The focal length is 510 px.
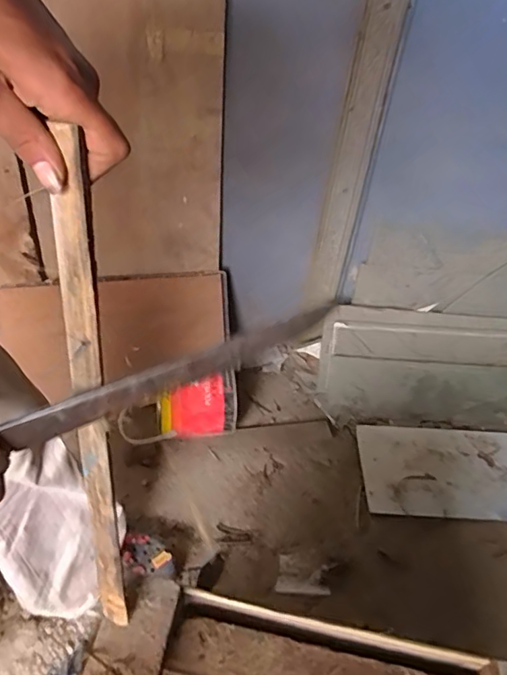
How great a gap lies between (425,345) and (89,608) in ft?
2.828

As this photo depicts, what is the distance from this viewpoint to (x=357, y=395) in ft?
3.930

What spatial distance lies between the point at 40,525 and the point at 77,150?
2.049 feet

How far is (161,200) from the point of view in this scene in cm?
106.5

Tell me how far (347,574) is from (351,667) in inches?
19.52

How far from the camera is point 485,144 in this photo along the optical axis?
113.3 centimetres

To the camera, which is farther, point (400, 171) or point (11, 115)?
point (400, 171)

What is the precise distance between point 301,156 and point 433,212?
42.9 centimetres

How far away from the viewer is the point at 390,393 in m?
1.207

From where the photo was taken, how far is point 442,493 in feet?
3.597

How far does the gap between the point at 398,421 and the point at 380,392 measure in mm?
84

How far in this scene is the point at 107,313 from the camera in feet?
3.850

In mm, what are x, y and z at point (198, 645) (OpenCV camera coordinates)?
(-49, 280, 497)

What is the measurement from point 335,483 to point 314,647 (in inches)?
24.28

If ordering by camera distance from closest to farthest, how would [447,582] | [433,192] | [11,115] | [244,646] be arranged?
1. [11,115]
2. [244,646]
3. [447,582]
4. [433,192]

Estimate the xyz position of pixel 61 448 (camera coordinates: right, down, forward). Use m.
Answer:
(-0.236, 0.135, 0.660)

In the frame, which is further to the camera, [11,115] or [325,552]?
[325,552]

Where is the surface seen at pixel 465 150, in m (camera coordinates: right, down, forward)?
(0.505, -0.447, 1.169)

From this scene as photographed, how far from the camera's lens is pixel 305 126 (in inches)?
40.97

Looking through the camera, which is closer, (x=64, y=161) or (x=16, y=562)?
(x=64, y=161)

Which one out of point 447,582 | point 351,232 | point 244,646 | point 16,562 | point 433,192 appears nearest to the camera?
point 244,646

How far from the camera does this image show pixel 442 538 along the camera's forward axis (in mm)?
1039

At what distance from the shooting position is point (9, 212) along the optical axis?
1013mm
